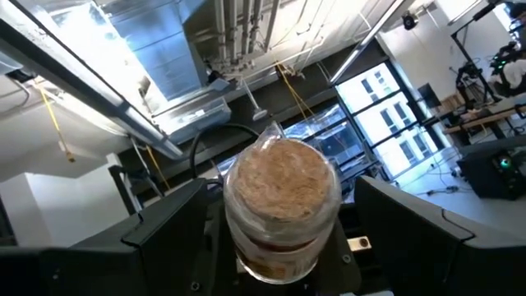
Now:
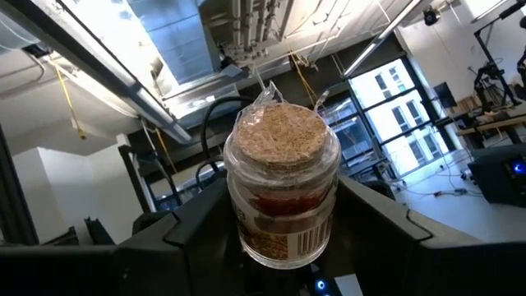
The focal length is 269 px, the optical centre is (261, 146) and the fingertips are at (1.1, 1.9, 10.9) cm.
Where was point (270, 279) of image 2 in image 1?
[265, 293]
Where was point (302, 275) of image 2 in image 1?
[295, 293]
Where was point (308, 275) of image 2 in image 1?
[301, 291]
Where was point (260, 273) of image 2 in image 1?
[255, 289]
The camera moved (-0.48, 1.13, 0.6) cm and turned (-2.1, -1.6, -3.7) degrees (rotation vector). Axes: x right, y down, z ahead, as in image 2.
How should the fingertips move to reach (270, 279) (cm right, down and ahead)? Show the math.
Match in image 1: (265, 293)
Lens distortion: small
Corrected for the turn = (265, 293) rotated by (2.1, 1.6, 3.7) degrees = (263, 281)
Disparity in x = 263 - 270 = -7 px, too small to triangulate
Estimated depth: about 16.8 cm
Right of the camera = (x - centre x) * depth / focal length = (270 - 261) * 16.8 / 269 = 0.6 cm
Down from the camera = (y - centre y) * depth / focal length = (279 - 146) * 16.8 / 269 = 8.3 cm
From the fingertips = (right, down, depth) - fingertips = (0.6, 8.3, 16.8) - (1.1, 1.9, 10.9) = (-0.5, 6.4, 5.9) cm
Between the fingers? no
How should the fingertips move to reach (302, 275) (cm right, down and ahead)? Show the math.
Match in image 1: (295, 293)
Lens distortion: small
Corrected for the turn = (295, 293) rotated by (2.1, 1.6, 3.7) degrees = (293, 283)
Disparity in x = 293 - 302 = -9 px, too small to triangulate
Estimated depth: about 17.1 cm
Right of the camera = (x - centre x) * depth / focal length = (302 - 261) * 17.1 / 269 = 2.6 cm
Down from the camera = (y - centre y) * depth / focal length = (275 - 146) * 17.1 / 269 = 8.2 cm
From the fingertips = (right, down, depth) - fingertips = (2.6, 8.2, 17.1) - (1.1, 1.9, 10.9) = (1.5, 6.3, 6.2) cm
Between the fingers? no
